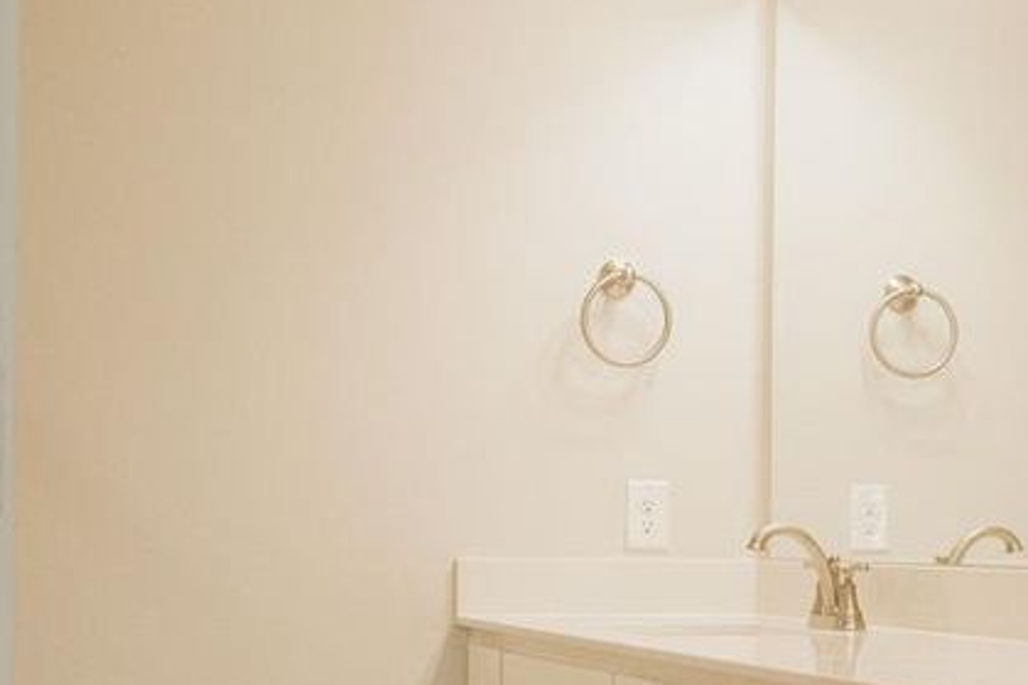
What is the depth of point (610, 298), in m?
3.740
